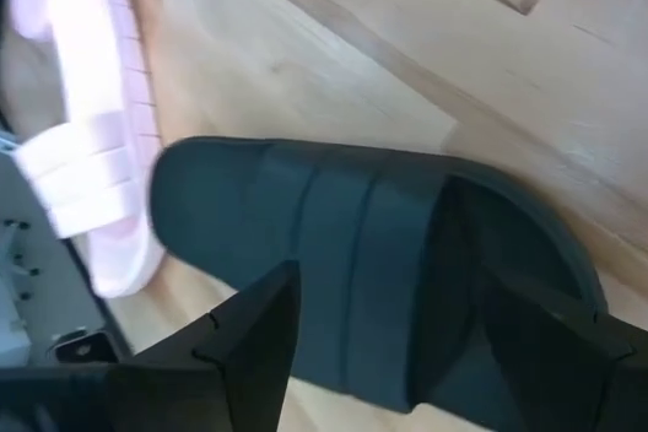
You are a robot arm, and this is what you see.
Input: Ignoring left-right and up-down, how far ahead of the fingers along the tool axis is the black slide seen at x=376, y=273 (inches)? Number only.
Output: 0.9
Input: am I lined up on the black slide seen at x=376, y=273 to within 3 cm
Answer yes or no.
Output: yes
